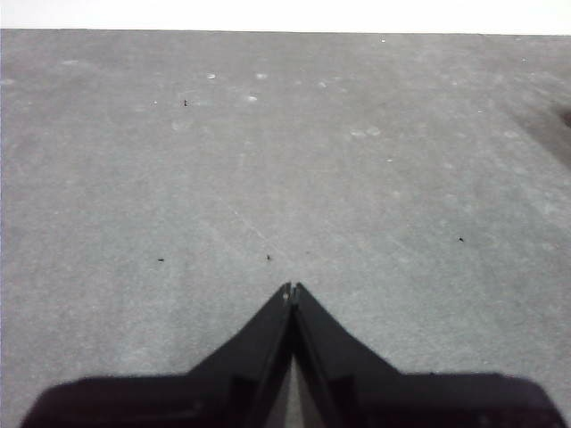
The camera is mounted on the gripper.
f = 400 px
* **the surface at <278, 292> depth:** 12.2 centimetres
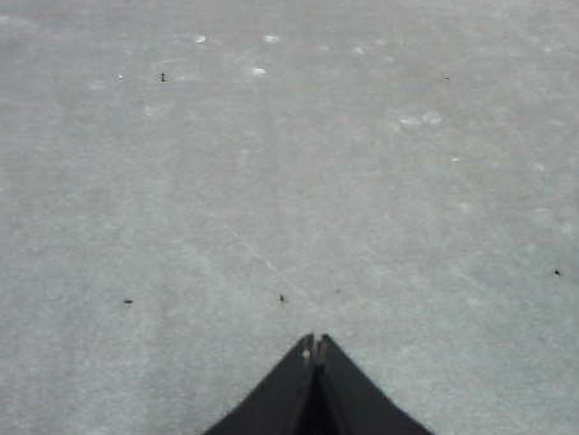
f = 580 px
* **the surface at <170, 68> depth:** 48.9 centimetres
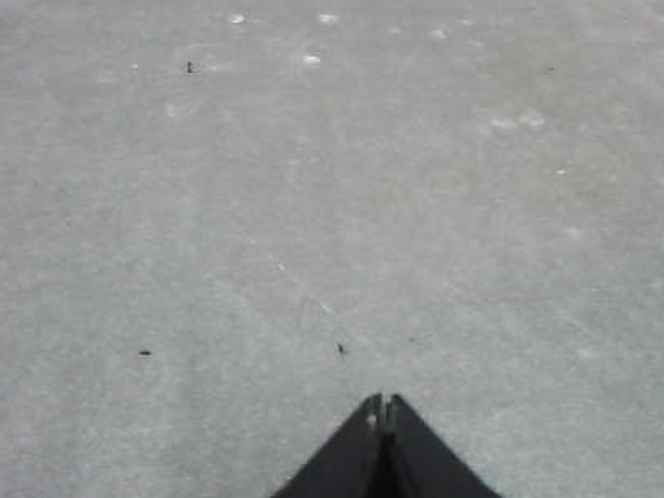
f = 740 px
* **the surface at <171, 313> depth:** 30.0 centimetres
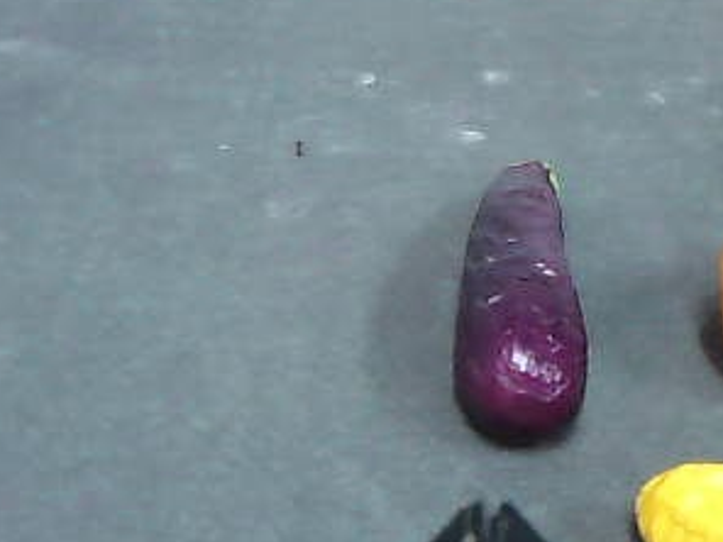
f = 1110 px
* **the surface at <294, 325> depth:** 37.8 centimetres
